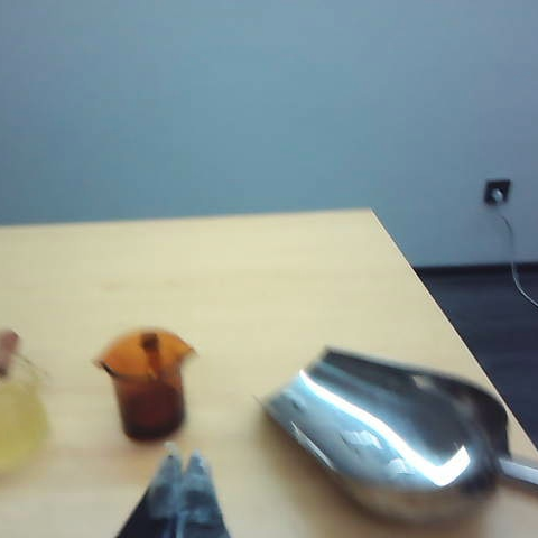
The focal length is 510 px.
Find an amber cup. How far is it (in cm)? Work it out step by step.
Location: (148, 387)
Edges: (134, 331), (175, 432)
Size in the image = √((175 − 134)² + (432 − 331)²) = 109 px
Actual size ≈ 8.0 cm
Depth = focal length × actual size / size in the image = 510 × 8.0 / 109 = 37.4 cm
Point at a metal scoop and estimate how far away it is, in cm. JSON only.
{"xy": [389, 432], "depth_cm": 34.8}
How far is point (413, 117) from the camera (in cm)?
182.1
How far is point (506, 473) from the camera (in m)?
0.287
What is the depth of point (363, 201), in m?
1.972
